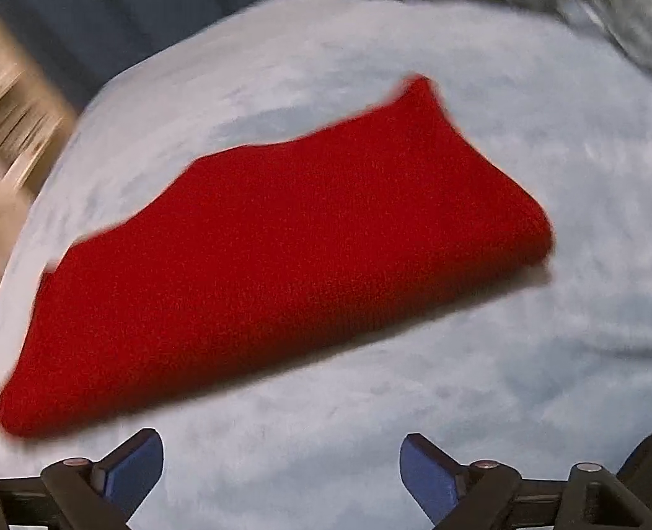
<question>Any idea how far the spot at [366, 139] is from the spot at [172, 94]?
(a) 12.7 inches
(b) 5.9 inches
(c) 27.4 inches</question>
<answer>(c)</answer>
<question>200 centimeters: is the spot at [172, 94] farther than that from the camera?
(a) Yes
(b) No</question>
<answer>(b)</answer>
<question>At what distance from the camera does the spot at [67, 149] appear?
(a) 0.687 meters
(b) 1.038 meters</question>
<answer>(b)</answer>
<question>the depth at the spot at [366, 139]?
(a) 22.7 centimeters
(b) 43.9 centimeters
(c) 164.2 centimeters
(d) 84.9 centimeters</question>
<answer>(b)</answer>
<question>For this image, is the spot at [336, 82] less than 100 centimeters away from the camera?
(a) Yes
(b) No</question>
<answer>(a)</answer>
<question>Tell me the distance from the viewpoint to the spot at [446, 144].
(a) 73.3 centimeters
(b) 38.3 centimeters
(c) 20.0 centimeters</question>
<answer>(b)</answer>
